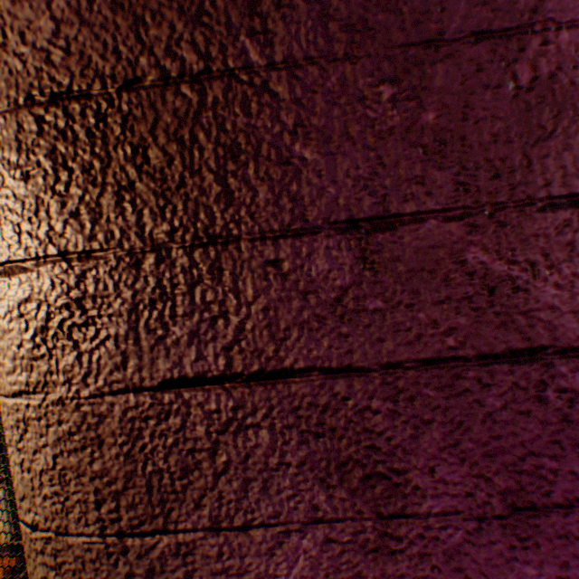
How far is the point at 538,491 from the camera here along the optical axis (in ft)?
2.50

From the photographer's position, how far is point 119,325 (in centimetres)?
78

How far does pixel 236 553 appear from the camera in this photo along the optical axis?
0.81 m

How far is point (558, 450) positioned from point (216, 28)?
139 centimetres

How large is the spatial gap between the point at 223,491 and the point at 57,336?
24.8 inches

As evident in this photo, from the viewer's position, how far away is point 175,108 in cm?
74

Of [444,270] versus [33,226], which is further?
[33,226]

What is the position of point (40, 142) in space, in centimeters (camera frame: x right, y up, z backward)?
(-66, 39, -77)

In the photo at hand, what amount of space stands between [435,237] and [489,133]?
11.1 inches

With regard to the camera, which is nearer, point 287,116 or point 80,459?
point 287,116

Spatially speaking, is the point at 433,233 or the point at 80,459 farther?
the point at 80,459

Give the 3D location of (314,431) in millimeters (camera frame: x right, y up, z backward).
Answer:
(67, -380, -778)

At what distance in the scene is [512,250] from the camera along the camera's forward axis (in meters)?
0.73

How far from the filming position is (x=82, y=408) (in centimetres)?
81

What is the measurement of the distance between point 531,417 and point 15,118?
1568mm

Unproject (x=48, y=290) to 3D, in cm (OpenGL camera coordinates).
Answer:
(-66, 0, -79)

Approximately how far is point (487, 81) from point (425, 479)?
102 centimetres

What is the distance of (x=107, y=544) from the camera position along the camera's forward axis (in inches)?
32.6

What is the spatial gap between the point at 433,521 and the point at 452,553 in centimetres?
10

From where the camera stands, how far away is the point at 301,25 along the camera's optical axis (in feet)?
2.35

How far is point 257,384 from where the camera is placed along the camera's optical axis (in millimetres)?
777
